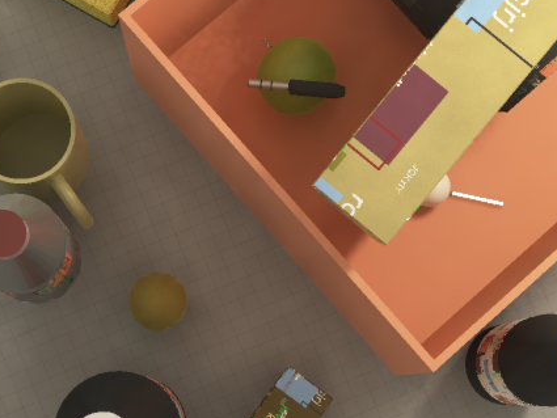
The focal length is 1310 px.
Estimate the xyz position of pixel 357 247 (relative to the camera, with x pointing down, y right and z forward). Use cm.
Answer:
(2.9, 5.9, 99.1)

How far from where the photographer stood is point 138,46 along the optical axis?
2.829ft

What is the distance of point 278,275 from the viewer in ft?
3.241

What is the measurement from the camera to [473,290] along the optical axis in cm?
99.1

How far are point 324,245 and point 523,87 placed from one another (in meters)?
0.172

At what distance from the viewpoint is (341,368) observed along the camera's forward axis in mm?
981

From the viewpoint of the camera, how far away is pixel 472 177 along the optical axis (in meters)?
1.003

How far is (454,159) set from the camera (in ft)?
2.444

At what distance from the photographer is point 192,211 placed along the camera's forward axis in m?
0.992

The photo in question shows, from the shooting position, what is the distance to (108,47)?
100.6cm

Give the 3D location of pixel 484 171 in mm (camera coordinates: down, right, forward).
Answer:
(-29, 157, 1004)
